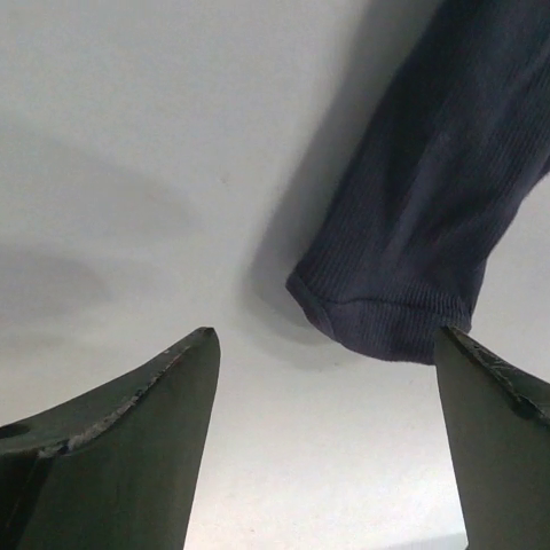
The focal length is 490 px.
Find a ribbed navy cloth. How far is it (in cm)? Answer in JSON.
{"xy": [521, 68], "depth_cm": 16.6}
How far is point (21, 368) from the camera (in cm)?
15.1
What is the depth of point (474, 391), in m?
0.110
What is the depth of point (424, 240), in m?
0.187
